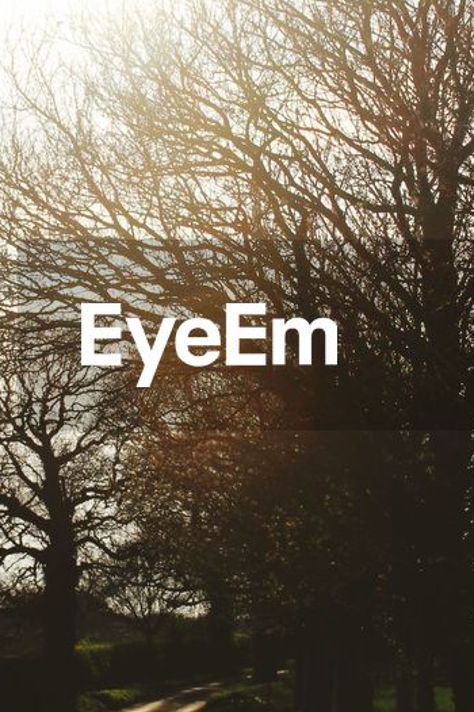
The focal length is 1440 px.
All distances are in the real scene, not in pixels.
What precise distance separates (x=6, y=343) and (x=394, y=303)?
4.89m

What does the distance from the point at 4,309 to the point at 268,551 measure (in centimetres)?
731

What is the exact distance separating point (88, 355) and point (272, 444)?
8.65ft

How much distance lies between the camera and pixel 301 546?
65.6 feet

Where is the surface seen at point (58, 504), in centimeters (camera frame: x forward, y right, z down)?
(5181, -644, 536)

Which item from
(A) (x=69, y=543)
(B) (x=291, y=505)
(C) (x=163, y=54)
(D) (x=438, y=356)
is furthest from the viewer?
(A) (x=69, y=543)

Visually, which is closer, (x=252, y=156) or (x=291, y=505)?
(x=252, y=156)

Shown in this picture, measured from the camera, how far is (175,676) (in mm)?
79270

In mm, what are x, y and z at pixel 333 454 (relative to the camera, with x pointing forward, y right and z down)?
(17019, 1140, 1157)

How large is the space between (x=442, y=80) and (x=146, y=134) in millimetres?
3309

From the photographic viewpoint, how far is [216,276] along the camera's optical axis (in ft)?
54.9

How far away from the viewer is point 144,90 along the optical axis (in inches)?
624

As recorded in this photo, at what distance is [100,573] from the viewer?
171 feet

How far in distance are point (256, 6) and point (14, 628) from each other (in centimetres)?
4358

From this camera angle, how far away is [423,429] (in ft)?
52.2

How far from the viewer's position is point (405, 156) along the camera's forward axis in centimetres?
1538

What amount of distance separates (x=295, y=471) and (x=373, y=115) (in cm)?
487

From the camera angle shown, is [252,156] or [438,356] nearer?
[438,356]

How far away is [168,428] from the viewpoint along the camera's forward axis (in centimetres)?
1942

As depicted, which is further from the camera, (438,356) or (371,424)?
(371,424)

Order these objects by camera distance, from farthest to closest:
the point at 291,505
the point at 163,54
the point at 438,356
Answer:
the point at 291,505 > the point at 163,54 > the point at 438,356

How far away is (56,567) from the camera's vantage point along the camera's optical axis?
51.7 m

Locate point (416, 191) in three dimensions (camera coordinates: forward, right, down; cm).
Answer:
(1574, 196, -180)
